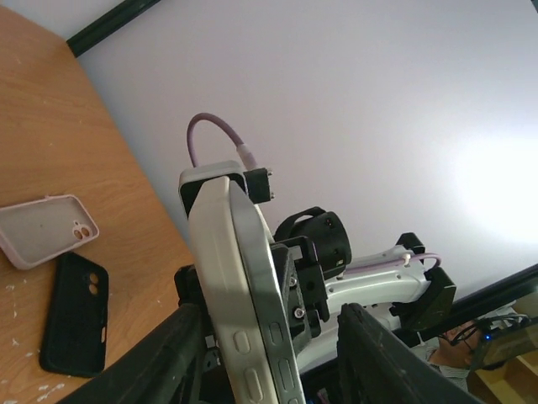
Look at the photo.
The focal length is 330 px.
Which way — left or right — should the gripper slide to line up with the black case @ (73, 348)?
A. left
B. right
A.
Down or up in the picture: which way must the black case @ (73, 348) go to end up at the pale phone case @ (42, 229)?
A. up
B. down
A.
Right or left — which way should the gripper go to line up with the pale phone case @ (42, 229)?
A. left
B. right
A.
